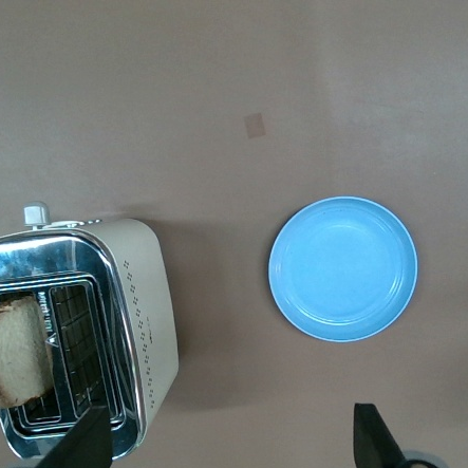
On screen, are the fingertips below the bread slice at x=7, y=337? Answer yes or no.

Yes.

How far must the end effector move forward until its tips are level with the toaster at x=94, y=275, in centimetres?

23.0 centimetres.

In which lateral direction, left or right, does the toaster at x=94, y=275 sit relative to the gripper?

Left.

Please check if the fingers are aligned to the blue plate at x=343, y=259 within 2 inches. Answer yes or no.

No.

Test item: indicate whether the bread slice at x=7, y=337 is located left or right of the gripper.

Left.

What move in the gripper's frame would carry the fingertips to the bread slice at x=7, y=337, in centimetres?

Left by 22.6 centimetres, down by 3.1 centimetres and forward by 21.2 centimetres.

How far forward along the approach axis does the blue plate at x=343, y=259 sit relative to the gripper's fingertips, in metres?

0.400 metres.

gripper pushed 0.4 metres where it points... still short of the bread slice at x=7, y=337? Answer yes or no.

No.

